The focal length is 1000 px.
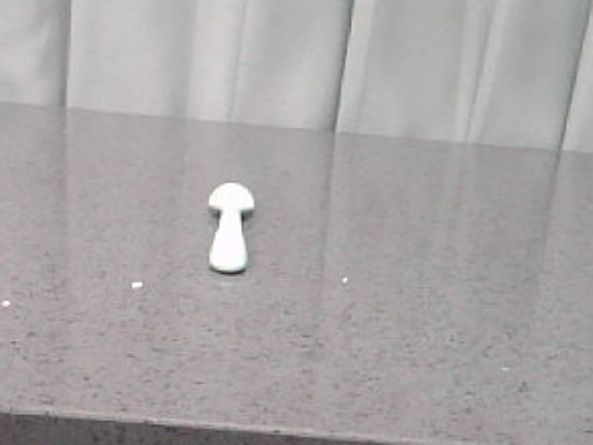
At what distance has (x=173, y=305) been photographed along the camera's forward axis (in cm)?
53.3

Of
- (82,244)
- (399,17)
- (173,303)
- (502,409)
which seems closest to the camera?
(502,409)

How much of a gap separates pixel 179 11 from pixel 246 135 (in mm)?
146

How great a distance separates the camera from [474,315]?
565 mm

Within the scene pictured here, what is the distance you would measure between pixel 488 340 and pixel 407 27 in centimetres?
53.4

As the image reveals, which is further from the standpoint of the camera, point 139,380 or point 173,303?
point 173,303

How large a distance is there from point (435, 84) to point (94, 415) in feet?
2.273

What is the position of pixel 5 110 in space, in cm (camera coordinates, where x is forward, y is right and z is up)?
(96.7, -28.0, 10.7)

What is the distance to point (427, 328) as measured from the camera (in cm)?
54.1

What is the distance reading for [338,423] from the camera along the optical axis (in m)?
0.425

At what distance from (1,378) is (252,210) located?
11.65 inches

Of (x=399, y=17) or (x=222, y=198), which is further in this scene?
(x=399, y=17)

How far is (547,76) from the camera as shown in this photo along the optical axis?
1.025 m

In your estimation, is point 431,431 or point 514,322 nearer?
point 431,431

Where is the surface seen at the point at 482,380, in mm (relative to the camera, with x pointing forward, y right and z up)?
(482, 88, -75)

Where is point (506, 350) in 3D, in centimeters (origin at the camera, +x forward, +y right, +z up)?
(52.0, 10.7, -6.5)

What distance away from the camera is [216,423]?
1.358 feet

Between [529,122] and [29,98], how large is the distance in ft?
1.643

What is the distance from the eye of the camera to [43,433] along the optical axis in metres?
0.410

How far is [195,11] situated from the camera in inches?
39.62

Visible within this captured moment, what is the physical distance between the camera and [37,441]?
1.350 ft

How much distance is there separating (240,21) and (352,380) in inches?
23.68

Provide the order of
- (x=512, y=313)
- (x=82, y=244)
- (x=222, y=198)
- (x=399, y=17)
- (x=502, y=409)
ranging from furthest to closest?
(x=399, y=17), (x=222, y=198), (x=82, y=244), (x=512, y=313), (x=502, y=409)
